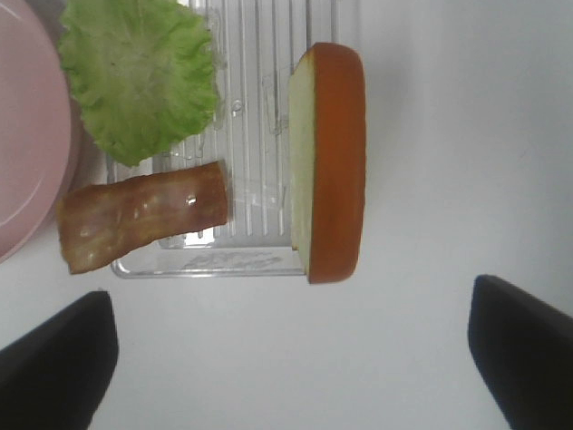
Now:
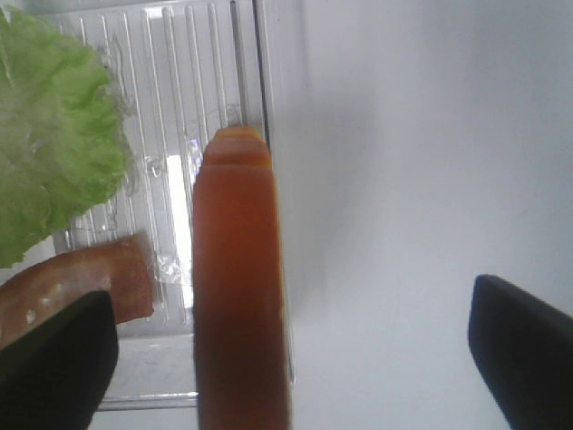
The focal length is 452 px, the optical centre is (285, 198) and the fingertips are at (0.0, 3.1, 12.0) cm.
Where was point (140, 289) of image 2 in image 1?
[219, 203]
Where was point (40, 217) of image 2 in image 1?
[150, 138]
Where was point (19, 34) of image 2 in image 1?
out of view
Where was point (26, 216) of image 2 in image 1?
[143, 134]
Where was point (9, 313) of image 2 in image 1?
[126, 203]
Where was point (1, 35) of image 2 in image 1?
out of view
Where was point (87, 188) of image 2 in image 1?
[185, 121]
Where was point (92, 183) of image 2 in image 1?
[189, 118]
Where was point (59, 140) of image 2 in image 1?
[169, 81]
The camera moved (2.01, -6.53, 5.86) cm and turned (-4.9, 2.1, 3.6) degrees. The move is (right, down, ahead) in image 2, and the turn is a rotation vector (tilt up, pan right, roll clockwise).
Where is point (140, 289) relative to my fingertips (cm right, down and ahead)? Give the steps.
In image 1: (219, 203)
Lens distortion: small
Without the rotation = (219, 203) rotated by (4.9, -2.1, -3.6) degrees = (201, 169)
Shift in y = 169 - 289 = -120 px
Pixels from centre = 169 - 198 = -29 px
Depth = (focal length * move down - pixels from centre * move ahead) / shift = (452 * (-6.53) - (-29) * 5.86) / (-120) = (-2951.56 - (-169.94)) / (-120) = -2781.62 / (-120) = 23.2 cm
Right of the camera = (x - centre x) * depth / focal length = (140 - 285) * 23.2 / 452 = -7.4 cm
Down from the camera = (y - centre y) * depth / focal length = (289 - 198) * 23.2 / 452 = 4.7 cm
Offset = (right, down, depth) - fingertips = (-7.4, 4.7, 23.2) - (0.0, 3.1, 12.0) = (-7.4, 1.6, 11.2) cm
Would closing now pinch that exact spot? no
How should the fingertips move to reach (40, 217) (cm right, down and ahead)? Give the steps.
In image 1: (150, 138)
Lens distortion: small
Without the rotation = (150, 138) rotated by (4.9, -2.1, -3.6) degrees = (125, 107)
Shift in y = 107 - 217 = -110 px
Pixels from centre = 107 - 198 = -91 px
Depth = (focal length * move down - pixels from centre * move ahead) / shift = (452 * (-6.53) - (-91) * 5.86) / (-110) = (-2951.56 - (-533.26)) / (-110) = -2418.3 / (-110) = 22.0 cm
Right of the camera = (x - centre x) * depth / focal length = (40 - 285) * 22.0 / 452 = -11.9 cm
Down from the camera = (y - centre y) * depth / focal length = (217 - 198) * 22.0 / 452 = 0.9 cm
Offset = (right, down, depth) - fingertips = (-11.9, 0.9, 22.0) - (0.0, 3.1, 12.0) = (-11.9, -2.2, 10.0) cm
Would closing now pinch that exact spot? no
